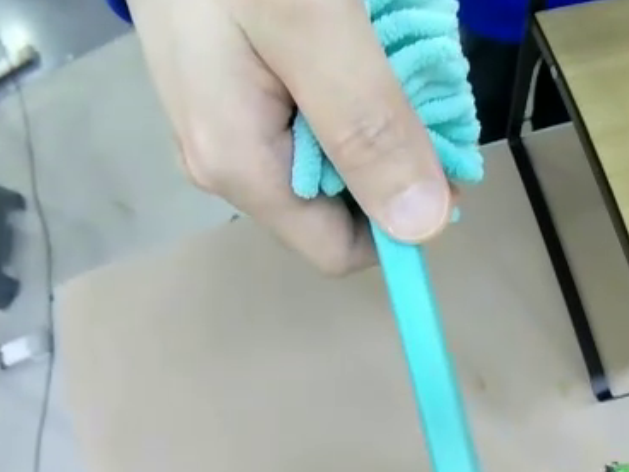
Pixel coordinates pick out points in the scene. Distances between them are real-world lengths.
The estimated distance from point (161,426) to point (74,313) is 12.6 centimeters.
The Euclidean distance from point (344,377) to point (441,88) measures 30.9 centimeters.
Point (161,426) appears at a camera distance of 44.9 centimeters.
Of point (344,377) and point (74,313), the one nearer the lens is point (344,377).
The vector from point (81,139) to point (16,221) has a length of 30.3 centimeters.
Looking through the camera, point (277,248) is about 47.0 centimeters away.
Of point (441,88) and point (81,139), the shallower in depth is point (441,88).
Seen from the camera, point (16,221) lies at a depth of 168.9 centimeters.
